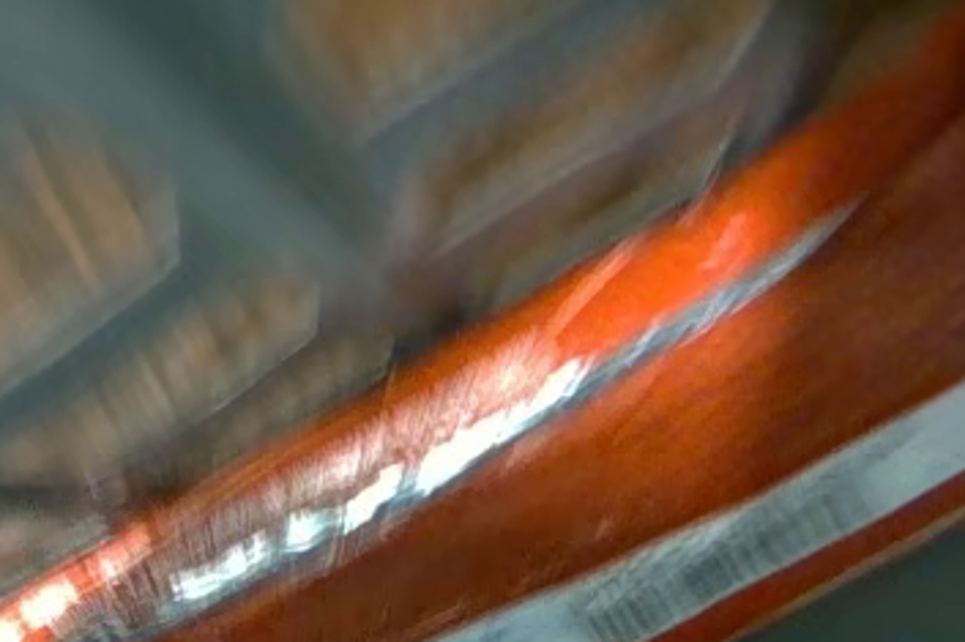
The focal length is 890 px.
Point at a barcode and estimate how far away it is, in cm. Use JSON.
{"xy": [682, 575], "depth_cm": 8.3}
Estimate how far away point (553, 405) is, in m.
0.079
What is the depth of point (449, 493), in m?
0.082
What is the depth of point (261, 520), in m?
0.085
